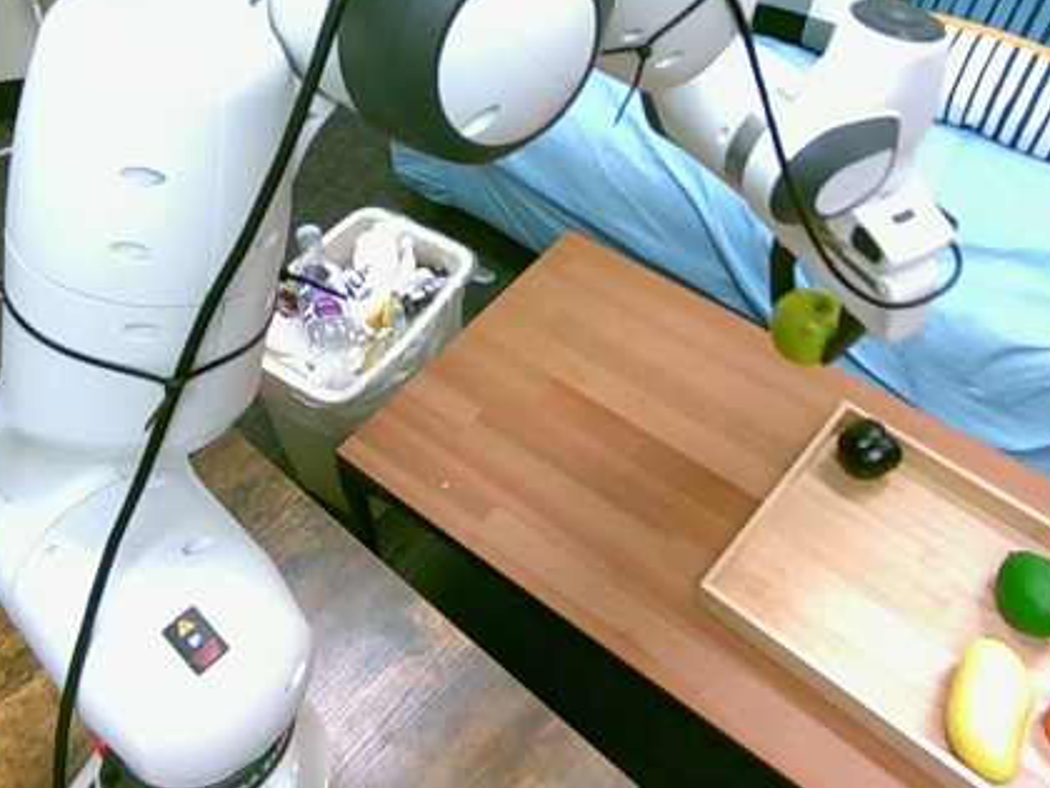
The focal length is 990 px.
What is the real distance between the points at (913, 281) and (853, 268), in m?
0.06
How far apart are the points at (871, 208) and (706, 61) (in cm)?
30.9
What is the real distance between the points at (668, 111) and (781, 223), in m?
0.21
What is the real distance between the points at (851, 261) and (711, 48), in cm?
37.2
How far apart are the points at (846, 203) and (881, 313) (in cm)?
14.0
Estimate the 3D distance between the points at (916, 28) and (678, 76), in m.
0.25
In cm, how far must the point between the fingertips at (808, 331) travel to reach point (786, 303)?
3.4
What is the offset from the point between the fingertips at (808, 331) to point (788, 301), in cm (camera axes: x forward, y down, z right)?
1.4, -2.8, -1.5
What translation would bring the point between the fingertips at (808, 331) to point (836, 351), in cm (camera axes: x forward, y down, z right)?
-4.5, 1.6, 1.0
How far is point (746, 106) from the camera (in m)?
0.69
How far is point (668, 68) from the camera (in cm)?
51.1
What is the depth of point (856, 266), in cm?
81.0
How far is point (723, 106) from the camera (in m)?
0.70
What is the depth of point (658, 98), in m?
0.73
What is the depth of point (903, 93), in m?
0.69
